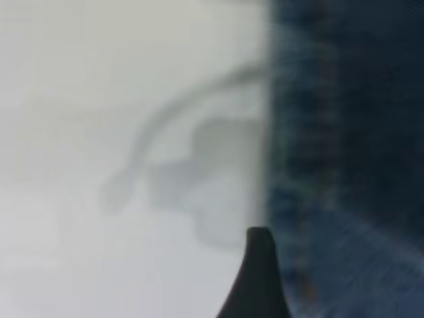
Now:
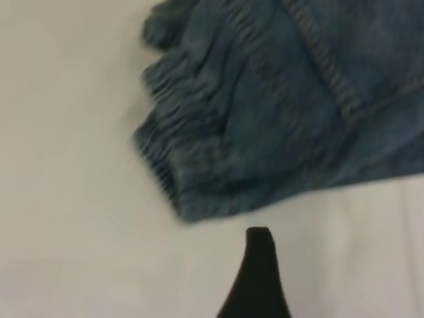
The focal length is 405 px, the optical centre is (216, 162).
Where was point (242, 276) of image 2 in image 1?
on the gripper
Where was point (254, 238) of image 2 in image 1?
on the gripper
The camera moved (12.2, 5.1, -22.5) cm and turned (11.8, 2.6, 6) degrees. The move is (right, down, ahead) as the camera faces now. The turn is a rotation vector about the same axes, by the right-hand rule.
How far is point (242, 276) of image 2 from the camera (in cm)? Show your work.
In image 1: it moves with the camera, so can't triangulate
Depth by eye ≈ 9.7 cm
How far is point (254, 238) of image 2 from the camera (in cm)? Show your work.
In image 1: it moves with the camera, so can't triangulate
Depth by eye ≈ 11.8 cm
